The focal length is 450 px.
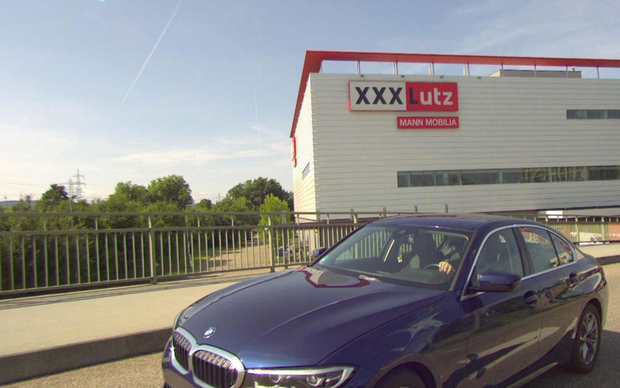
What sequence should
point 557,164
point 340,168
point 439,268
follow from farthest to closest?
point 557,164 > point 340,168 > point 439,268

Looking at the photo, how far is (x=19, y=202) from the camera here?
26.5 metres

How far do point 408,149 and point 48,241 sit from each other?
54689mm

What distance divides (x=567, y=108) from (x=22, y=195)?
79973 millimetres

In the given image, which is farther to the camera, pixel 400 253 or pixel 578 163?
pixel 578 163

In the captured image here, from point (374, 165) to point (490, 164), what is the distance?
1966 cm

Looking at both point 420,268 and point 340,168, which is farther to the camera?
point 340,168

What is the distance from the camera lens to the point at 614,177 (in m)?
78.5

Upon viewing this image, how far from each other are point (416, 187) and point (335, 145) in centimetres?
1443

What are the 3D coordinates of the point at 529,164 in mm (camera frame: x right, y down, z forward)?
(36454, -4646, 75414)

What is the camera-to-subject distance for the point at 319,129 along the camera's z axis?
68538 mm

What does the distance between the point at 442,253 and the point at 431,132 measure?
70682 mm

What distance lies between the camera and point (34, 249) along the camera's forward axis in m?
26.5

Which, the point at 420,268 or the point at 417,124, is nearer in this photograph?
the point at 420,268

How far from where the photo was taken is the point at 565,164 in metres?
76.5

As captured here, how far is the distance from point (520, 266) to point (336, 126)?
217 ft

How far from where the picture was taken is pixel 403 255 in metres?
4.83

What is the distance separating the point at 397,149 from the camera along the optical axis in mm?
70929

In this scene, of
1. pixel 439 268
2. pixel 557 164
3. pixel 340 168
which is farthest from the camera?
pixel 557 164

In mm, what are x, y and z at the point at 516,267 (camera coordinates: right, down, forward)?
(1785, 605, 3897)

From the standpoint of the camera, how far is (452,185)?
72508mm

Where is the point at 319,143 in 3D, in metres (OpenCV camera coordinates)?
(1.53, -7.21, 68.45)

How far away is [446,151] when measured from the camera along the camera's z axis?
72.5 metres
